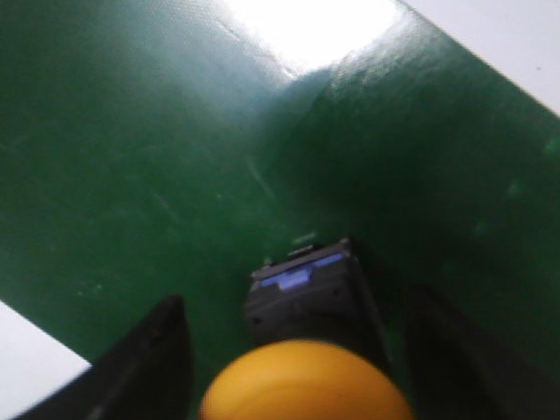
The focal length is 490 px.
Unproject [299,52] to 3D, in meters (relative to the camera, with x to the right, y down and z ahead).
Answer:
(0.005, -0.042, 0.129)

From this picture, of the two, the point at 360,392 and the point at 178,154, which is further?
the point at 178,154

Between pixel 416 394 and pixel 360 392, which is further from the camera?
pixel 416 394

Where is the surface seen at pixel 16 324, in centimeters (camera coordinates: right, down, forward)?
(-12.4, 5.4, 24.2)

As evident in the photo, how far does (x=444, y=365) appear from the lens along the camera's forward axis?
105mm

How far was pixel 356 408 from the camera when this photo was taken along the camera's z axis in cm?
8.3

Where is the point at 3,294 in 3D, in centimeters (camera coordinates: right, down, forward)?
(-8.5, 2.6, 15.8)

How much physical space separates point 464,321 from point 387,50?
0.069m

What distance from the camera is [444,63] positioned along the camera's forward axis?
12.3 cm

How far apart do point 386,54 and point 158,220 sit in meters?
0.079

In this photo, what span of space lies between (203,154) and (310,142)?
1.19 inches

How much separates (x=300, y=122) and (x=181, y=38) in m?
0.039

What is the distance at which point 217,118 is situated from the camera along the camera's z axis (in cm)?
13.6

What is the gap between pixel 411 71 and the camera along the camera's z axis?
12.5cm

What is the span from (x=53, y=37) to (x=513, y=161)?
0.129m

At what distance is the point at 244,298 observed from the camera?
0.477ft

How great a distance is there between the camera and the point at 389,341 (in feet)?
0.463

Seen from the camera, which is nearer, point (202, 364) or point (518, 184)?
point (518, 184)

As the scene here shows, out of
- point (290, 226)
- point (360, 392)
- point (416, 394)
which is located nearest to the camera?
point (360, 392)

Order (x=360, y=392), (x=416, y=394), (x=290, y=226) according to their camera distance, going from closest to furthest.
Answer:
(x=360, y=392), (x=416, y=394), (x=290, y=226)

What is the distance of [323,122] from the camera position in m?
0.132

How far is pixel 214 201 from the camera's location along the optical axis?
141 mm
